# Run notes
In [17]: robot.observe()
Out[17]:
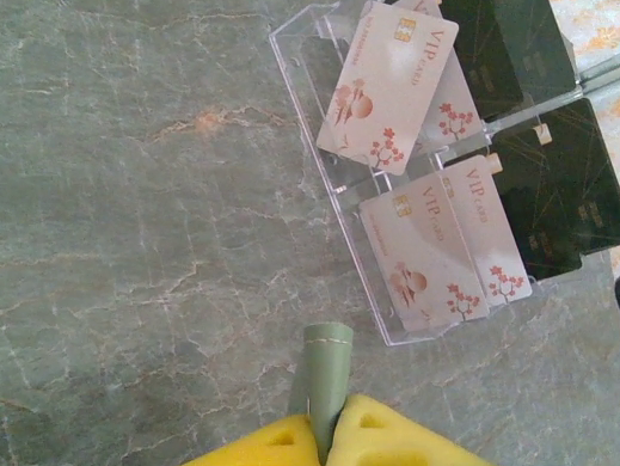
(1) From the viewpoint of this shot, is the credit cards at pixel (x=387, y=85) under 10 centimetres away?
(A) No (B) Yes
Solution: (A) No
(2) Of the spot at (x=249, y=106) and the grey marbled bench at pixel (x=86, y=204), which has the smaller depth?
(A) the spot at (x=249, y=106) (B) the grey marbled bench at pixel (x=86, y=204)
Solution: (B) the grey marbled bench at pixel (x=86, y=204)
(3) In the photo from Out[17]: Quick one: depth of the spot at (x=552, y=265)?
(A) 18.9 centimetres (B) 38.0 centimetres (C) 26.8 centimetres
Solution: (C) 26.8 centimetres
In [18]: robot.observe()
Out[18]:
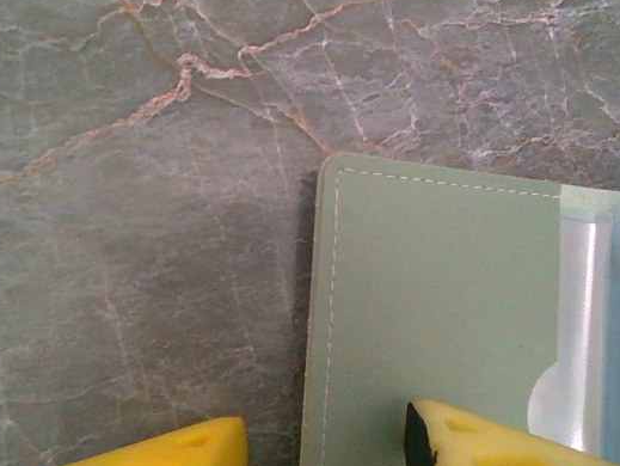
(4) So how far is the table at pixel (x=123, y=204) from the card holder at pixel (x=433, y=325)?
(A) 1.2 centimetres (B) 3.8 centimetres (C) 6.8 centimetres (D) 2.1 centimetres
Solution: (C) 6.8 centimetres
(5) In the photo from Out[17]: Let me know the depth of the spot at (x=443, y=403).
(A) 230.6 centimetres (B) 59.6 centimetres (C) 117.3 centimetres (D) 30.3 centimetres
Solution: (D) 30.3 centimetres
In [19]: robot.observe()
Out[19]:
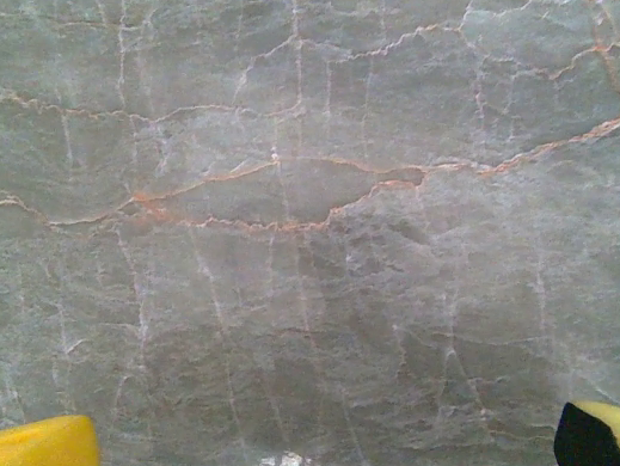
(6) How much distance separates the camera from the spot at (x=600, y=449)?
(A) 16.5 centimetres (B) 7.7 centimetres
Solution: (B) 7.7 centimetres
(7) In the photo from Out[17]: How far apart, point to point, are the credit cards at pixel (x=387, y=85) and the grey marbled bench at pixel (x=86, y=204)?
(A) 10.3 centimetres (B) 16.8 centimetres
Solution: (B) 16.8 centimetres
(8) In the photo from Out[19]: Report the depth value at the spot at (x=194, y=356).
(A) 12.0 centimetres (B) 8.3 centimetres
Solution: (A) 12.0 centimetres
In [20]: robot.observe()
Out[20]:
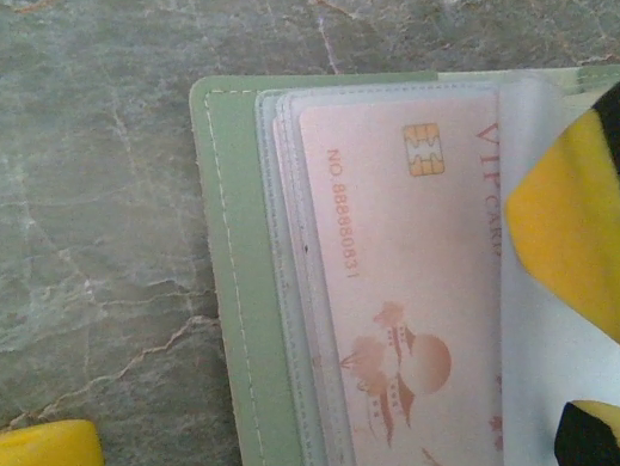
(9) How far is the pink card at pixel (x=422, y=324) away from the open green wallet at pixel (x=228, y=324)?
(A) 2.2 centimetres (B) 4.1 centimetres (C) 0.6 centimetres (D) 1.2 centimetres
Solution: (B) 4.1 centimetres
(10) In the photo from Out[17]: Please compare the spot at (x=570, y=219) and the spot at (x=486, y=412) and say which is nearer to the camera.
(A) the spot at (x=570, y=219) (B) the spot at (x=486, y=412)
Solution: (A) the spot at (x=570, y=219)
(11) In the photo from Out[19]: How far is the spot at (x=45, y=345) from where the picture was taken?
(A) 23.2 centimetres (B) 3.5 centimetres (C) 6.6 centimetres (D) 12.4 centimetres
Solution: (D) 12.4 centimetres
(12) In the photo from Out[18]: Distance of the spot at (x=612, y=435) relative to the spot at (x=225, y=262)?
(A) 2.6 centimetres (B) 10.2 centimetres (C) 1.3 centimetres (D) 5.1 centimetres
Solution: (B) 10.2 centimetres
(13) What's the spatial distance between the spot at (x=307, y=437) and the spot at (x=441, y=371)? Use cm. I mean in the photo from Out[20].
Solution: 3.2 centimetres
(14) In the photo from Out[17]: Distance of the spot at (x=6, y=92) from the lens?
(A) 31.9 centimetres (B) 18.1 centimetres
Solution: (B) 18.1 centimetres
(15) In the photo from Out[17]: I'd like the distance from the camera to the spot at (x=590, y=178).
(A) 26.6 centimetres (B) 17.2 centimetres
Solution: (A) 26.6 centimetres
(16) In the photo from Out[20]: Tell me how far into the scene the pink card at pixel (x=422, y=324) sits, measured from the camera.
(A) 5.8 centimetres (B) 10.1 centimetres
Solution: (B) 10.1 centimetres
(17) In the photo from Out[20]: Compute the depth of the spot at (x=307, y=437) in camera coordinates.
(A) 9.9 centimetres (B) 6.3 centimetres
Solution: (A) 9.9 centimetres
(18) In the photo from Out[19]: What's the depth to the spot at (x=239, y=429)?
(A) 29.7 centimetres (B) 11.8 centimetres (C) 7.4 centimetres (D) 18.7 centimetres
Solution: (B) 11.8 centimetres
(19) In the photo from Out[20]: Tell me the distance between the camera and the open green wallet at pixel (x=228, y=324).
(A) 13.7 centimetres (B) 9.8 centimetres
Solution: (B) 9.8 centimetres
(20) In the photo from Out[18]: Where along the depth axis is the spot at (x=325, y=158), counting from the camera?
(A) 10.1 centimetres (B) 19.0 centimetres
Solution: (A) 10.1 centimetres
